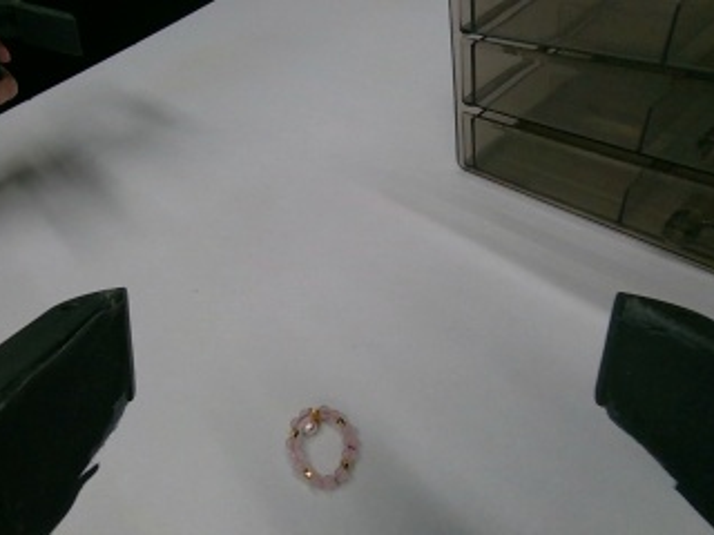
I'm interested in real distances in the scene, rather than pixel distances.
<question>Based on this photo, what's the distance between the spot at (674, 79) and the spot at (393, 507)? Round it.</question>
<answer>0.16m.</answer>
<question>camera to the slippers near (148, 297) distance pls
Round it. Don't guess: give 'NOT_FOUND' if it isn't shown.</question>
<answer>NOT_FOUND</answer>
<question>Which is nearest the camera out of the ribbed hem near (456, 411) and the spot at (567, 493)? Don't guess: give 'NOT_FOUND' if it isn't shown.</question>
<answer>NOT_FOUND</answer>
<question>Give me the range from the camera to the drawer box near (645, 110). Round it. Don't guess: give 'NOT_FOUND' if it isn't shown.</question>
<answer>0.17m.</answer>
